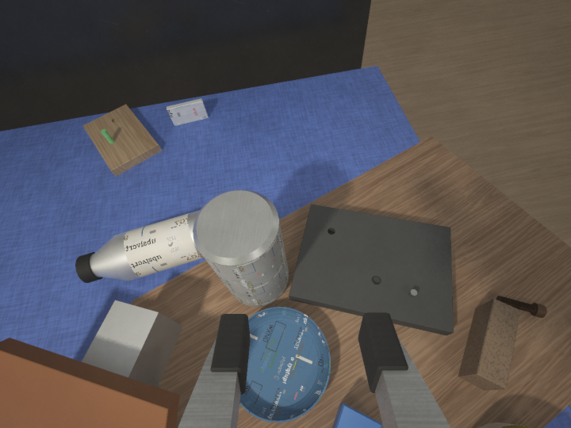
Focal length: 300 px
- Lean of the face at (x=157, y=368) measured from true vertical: 0°
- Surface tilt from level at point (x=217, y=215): 0°
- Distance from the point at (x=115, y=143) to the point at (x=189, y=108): 0.117 meters
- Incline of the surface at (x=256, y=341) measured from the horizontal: 0°
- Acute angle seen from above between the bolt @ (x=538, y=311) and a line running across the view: 19°
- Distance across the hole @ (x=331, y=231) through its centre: 0.008 meters
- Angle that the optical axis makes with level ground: 59°
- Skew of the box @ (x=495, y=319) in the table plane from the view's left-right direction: 61°
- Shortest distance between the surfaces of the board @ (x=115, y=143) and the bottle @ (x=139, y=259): 0.124 meters
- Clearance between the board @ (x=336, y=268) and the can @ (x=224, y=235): 0.006 meters
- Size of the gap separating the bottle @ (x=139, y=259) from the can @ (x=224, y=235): 0.017 meters
